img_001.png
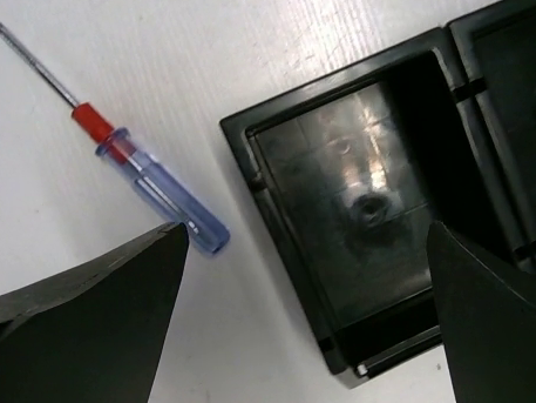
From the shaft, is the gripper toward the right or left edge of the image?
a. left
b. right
b. right
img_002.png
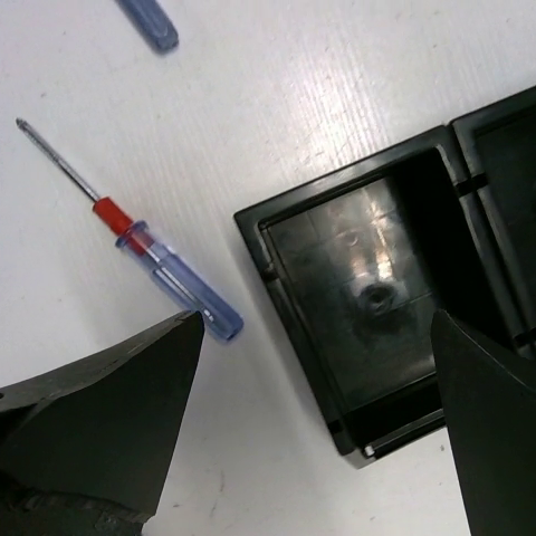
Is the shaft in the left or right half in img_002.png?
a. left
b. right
a. left
